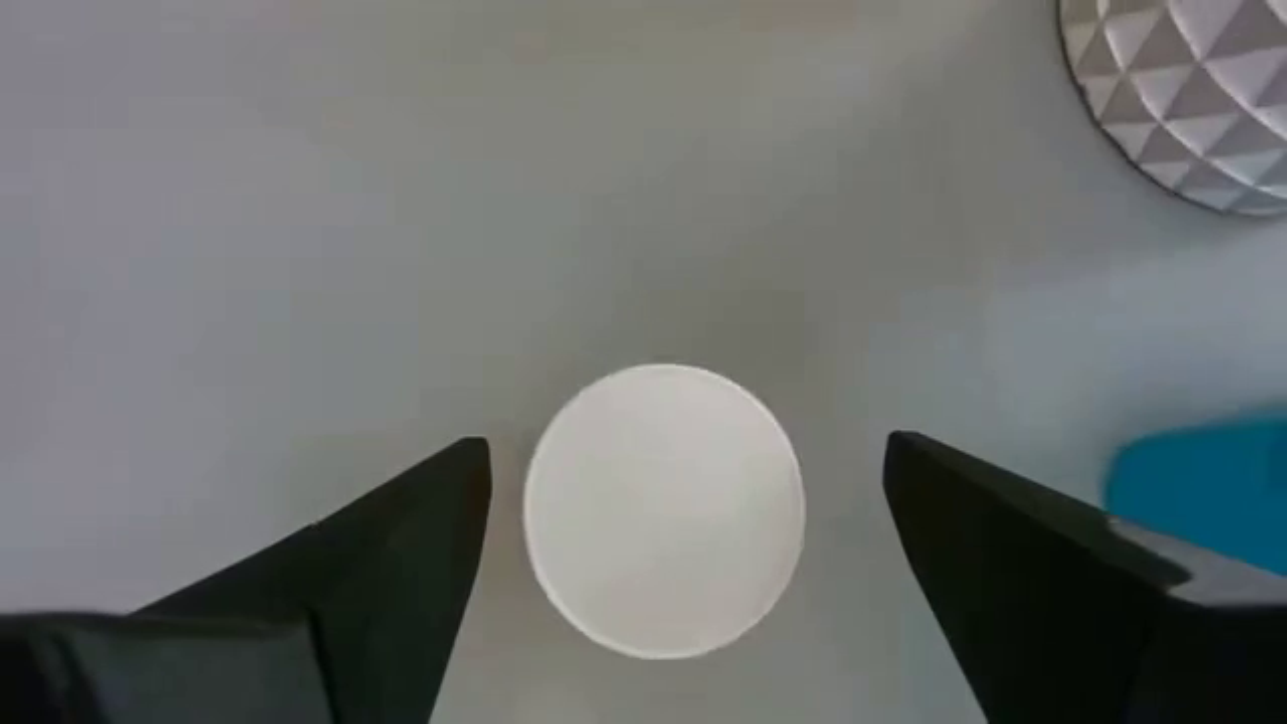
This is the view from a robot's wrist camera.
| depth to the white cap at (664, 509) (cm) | 10 |
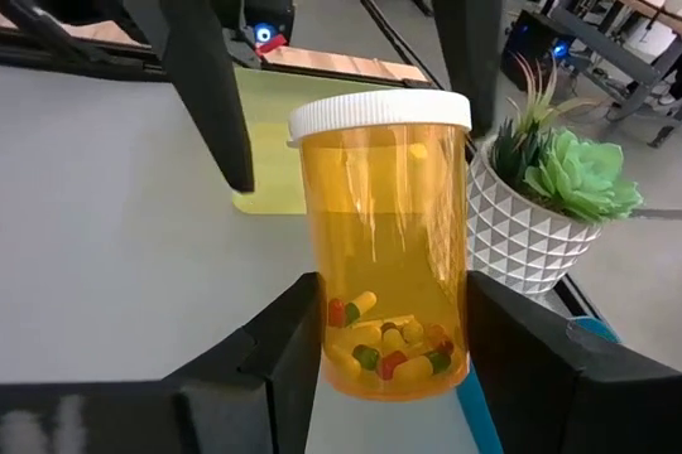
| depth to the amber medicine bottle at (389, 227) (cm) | 9 |
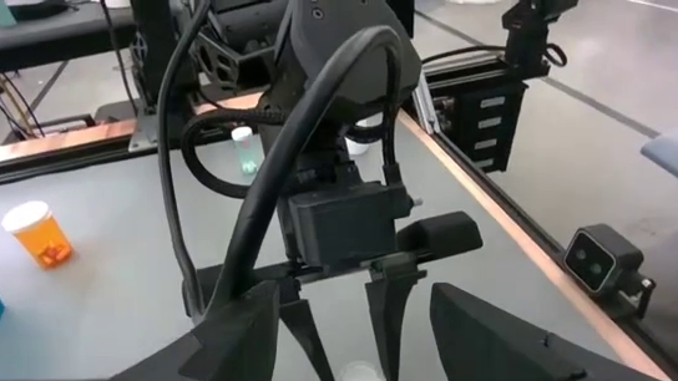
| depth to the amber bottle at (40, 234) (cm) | 44 |
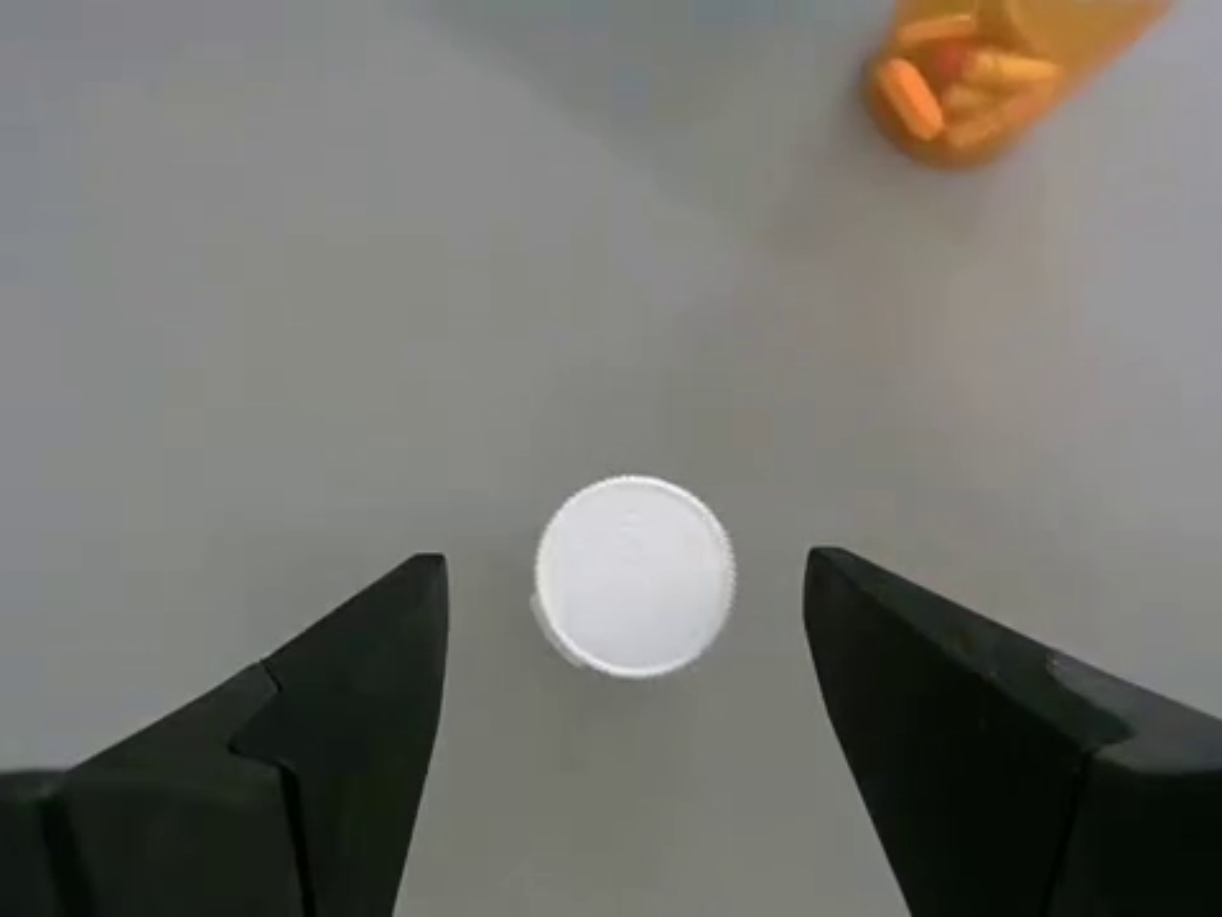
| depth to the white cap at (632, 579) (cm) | 10 |
